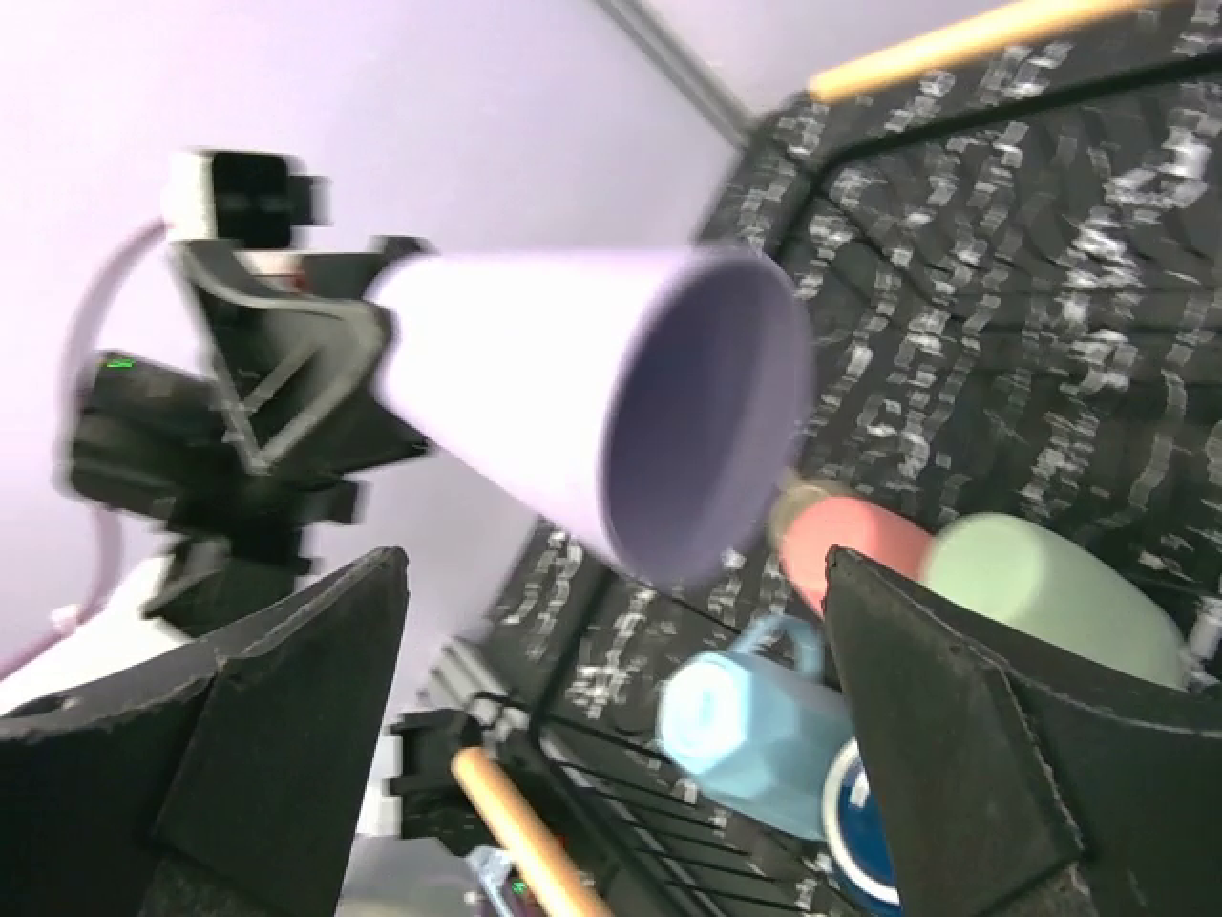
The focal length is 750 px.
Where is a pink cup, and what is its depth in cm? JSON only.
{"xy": [854, 524], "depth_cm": 36.6}
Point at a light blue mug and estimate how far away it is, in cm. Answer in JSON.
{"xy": [753, 726], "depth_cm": 35.5}
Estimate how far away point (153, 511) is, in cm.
34.3
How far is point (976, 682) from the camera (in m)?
0.085
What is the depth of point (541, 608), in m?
0.778
